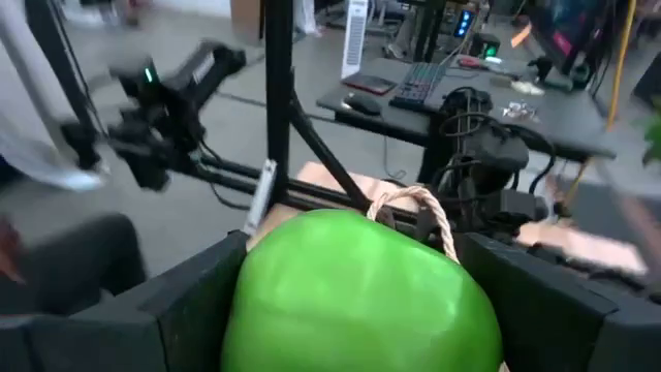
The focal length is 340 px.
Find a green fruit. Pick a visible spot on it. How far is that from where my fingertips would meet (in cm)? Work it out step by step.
Where the fingertips would meet: pixel (360, 244), depth ≈ 10.9 cm
Green fruit: pixel (356, 301), depth ≈ 7.4 cm
Forward = object depth - fingertip depth = 7.4 - 10.9 = -3.5 cm
Right of the fingertips ≈ -0.4 cm
Down from the fingertips ≈ 0.6 cm
Straight-line distance = √(forward² + right² + down²) = √((-3.5)² + (-0.4)² + 0.6²) = 3.6 cm
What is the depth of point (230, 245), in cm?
9.4
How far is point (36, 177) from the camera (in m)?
1.749
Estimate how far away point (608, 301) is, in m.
0.062
